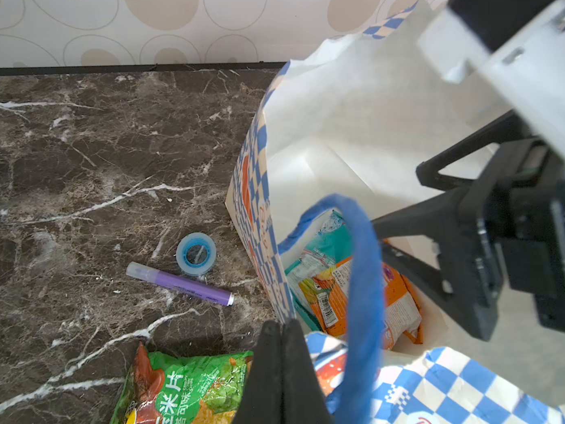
the small blue tape roll distance along gripper axis = 22.0 cm
fingertip line-up move for the green snack packet @ (x=173, y=390) = left by 10.7 cm and down by 21.3 cm
left/right shift for the small blue tape roll = left by 10.4 cm
left or right from the gripper to the purple pen = left
end effector approach offset of the green snack packet @ (x=173, y=390) = 9.2 cm
remaining end effector advance to the purple pen = 18.1 cm
